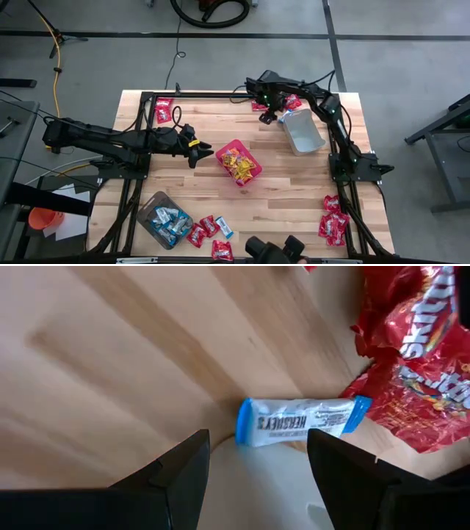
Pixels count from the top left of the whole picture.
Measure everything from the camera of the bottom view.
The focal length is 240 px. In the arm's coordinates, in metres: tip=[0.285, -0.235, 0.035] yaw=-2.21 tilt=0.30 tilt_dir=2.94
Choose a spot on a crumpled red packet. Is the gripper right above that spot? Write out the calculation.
Crumpled red packet: at (411, 362)
Going straight down, the gripper lands at: (250, 396)
Offset right in the image ~ 0.088 m
Offset up in the image ~ 0.019 m
Image right, in the arm's axes = (cos(yaw), sin(yaw)) = (cos(-2.21), sin(-2.21)) = (-0.597, -0.803)
Image up, in the arm's axes = (-sin(yaw), cos(yaw)) = (0.803, -0.597)
Move = offset right * image right + offset up * image up = 0.088 * (-0.597, -0.803) + 0.019 * (0.803, -0.597) = (-0.037, -0.082) m
Goal = tip + move = (0.285, -0.235) + (-0.037, -0.082) = (0.248, -0.317) m
Distance to move = sqrt((-0.037)**2 + (-0.082)**2) = 0.090 m
Lined up (within 0.02 m)? 0.090 >= 0.02, so no
